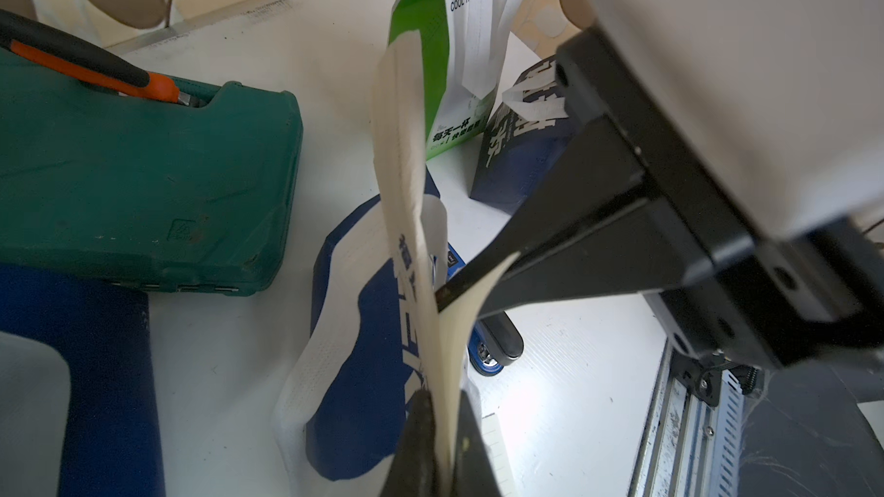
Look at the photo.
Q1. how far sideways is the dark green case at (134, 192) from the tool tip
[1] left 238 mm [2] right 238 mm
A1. 1

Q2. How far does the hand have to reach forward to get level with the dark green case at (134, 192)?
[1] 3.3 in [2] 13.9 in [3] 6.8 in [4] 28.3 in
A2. 3

